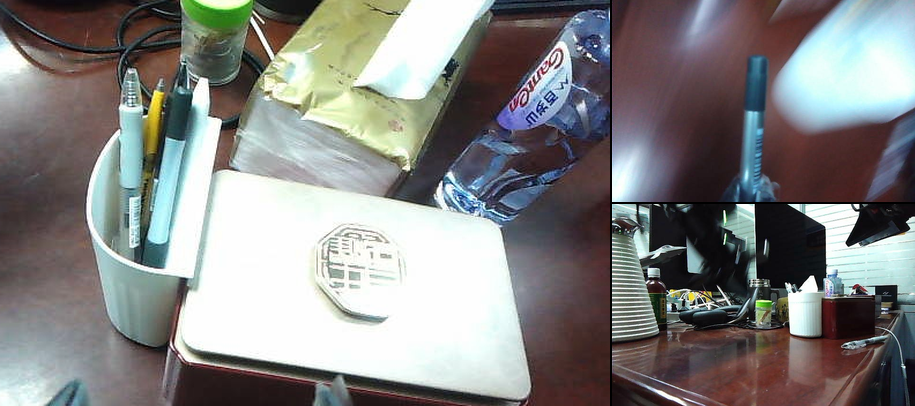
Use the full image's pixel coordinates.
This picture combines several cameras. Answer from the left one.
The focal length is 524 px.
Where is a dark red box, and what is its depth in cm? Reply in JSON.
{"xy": [356, 303], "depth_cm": 22.7}
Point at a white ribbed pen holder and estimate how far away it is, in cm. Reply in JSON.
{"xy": [136, 268], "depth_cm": 21.5}
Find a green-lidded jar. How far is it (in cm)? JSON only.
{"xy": [216, 18], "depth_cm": 35.7}
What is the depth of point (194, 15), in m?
0.362
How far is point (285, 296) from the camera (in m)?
0.229
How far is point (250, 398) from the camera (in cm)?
25.1
